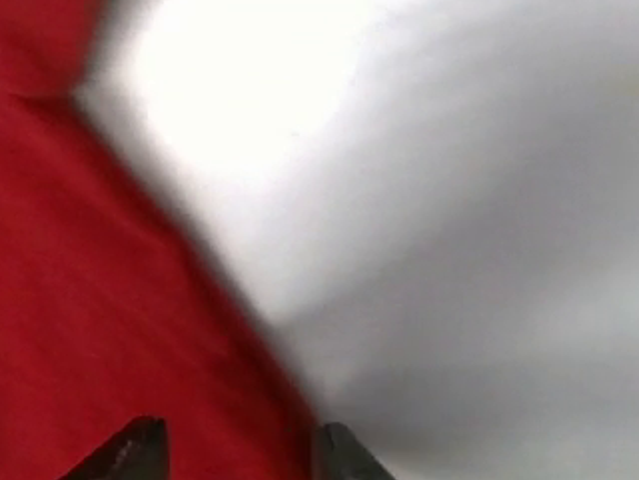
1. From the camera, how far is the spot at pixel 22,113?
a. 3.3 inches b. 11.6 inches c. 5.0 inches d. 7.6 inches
c
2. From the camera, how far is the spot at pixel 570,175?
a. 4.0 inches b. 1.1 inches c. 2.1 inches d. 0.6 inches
a
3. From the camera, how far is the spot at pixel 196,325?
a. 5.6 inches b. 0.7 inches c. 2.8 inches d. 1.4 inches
a
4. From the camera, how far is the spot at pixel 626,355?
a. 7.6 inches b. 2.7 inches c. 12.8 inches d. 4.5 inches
d
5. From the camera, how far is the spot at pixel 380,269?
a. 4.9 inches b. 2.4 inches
a
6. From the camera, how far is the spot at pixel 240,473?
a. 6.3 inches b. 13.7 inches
a
